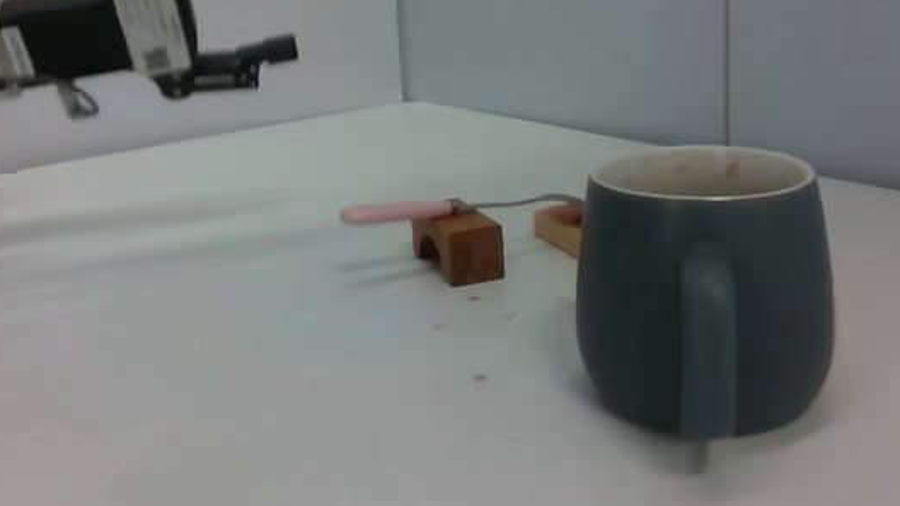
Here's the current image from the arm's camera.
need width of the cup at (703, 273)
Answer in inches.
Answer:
approximately 3.4 in
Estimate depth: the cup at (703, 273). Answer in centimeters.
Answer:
approximately 32.7 cm
